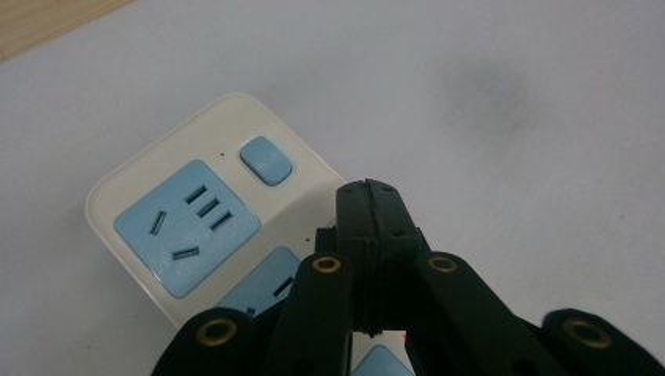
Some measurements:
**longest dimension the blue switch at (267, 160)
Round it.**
It's 0.02 meters long.

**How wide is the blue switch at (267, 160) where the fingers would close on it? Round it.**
Maybe 0.01 meters.

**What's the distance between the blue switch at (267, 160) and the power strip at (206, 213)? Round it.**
Around 0.03 meters.

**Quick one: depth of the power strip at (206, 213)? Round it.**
The camera is 0.11 meters from the power strip at (206, 213).

